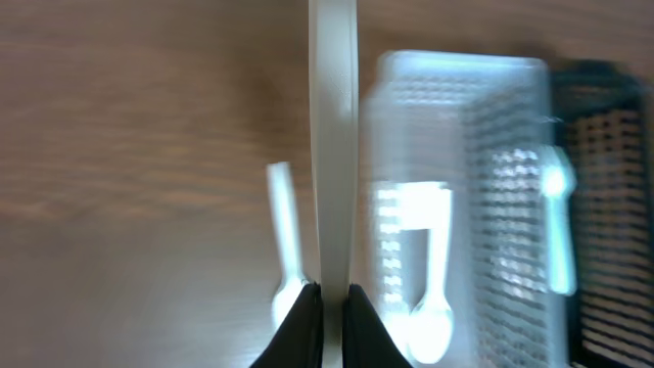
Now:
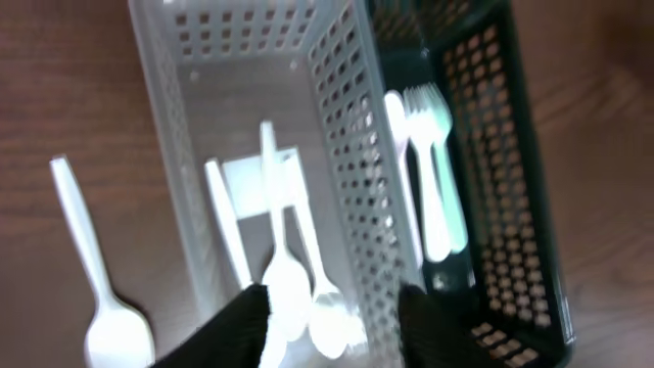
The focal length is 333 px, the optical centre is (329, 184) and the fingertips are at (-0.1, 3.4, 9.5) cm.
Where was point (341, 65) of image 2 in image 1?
[501, 126]
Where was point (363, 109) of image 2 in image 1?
[507, 162]
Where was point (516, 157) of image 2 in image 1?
[630, 219]
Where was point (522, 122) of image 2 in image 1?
[649, 193]
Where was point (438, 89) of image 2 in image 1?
[565, 152]
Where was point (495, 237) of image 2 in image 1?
[593, 284]
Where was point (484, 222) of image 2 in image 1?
[585, 269]
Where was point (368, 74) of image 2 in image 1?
[531, 138]
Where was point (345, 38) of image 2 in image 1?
[512, 107]
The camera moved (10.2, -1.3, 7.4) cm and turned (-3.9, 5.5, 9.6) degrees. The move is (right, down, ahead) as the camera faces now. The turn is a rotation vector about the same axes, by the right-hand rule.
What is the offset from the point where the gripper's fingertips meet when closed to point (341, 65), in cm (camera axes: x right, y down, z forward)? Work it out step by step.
In image 1: (501, 126)
Lens distortion: small
Without the rotation = (501, 126) rotated by (3.9, -5.5, -9.6) degrees = (451, 81)
Shift in x = 451 - 341 = 110 px
Pixels from centre = 451 - 329 = 122 px
Depth = (focal length * move right - pixels from centre * move ahead) / shift = (333 * 10.2 - 122 * 7.4) / 110 = (3396.6 - 902.8) / 110 = 2493.8 / 110 = 22.7 cm
Right of the camera = (x - centre x) * depth / focal length = (341 - 329) * 22.7 / 333 = 0.8 cm
Down from the camera = (y - centre y) * depth / focal length = (65 - 184) * 22.7 / 333 = -8.1 cm
Offset = (right, down, depth) - fingertips = (0.8, -8.1, 22.7) - (-0.1, 3.4, 9.5) = (0.9, -11.5, 13.2) cm
Would closing now pinch that exact spot? no
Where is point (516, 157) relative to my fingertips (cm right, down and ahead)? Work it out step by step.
In image 1: (630, 219)
Lens distortion: small
Without the rotation = (630, 219) rotated by (3.9, -5.5, -9.6) degrees = (576, 150)
Shift in x = 576 - 516 = 60 px
Pixels from centre = 576 - 329 = 247 px
Depth = (focal length * move right - pixels from centre * move ahead) / shift = (333 * 10.2 - 247 * 7.4) / 60 = (3396.6 - 1827.8) / 60 = 1568.8 / 60 = 26.1 cm
Right of the camera ≈ 14.8 cm
Down from the camera ≈ -2.1 cm
Offset = (right, down, depth) - fingertips = (14.8, -2.1, 26.1) - (-0.1, 3.4, 9.5) = (14.9, -5.5, 16.6) cm
Would closing now pinch that exact spot? no
